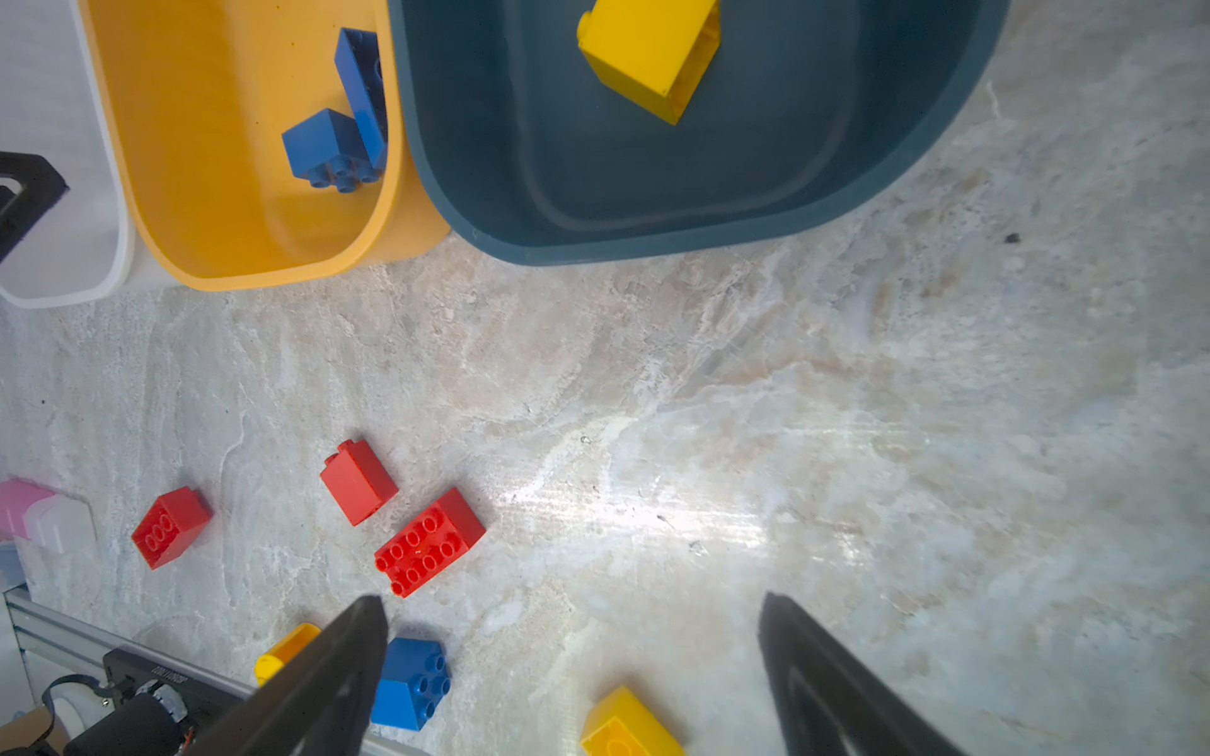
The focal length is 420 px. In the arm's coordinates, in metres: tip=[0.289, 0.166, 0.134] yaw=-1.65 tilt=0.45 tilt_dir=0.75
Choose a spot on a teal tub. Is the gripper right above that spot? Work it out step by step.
Teal tub: pixel (590, 222)
Going straight down, the gripper lands at: (653, 446)
Gap right in the picture ≈ -0.030 m
Gap up in the picture ≈ 0.098 m
Picture right, in the arm's axes = (cos(yaw), sin(yaw)) = (cos(-1.65), sin(-1.65)) = (-0.079, -0.997)
Picture up, in the arm's axes = (-sin(yaw), cos(yaw)) = (0.997, -0.079)
Move = gap right · picture right + gap up · picture up = -0.030 · (-0.079, -0.997) + 0.098 · (0.997, -0.079) = (0.100, 0.022) m
New position = tip + move = (0.289, 0.166) + (0.100, 0.022) = (0.389, 0.188) m
Distance to move = √(0.100² + 0.022²) = 0.102 m
Lined up (within 0.02 m)? 0.102 ≥ 0.02, so no
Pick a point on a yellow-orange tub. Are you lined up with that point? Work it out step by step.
Yellow-orange tub: pixel (392, 216)
Going straight down, the gripper lands at: (653, 446)
Gap right in the picture ≈ -0.089 m
Gap up in the picture ≈ 0.094 m
Picture right, in the arm's axes = (cos(yaw), sin(yaw)) = (cos(-1.65), sin(-1.65)) = (-0.079, -0.997)
Picture up, in the arm's axes = (-sin(yaw), cos(yaw)) = (0.997, -0.079)
Move = gap right · picture right + gap up · picture up = -0.089 · (-0.079, -0.997) + 0.094 · (0.997, -0.079) = (0.101, 0.081) m
New position = tip + move = (0.289, 0.166) + (0.101, 0.081) = (0.390, 0.247) m
Distance to move = √(0.101² + 0.081²) = 0.129 m
Lined up (within 0.02 m)? 0.129 ≥ 0.02, so no
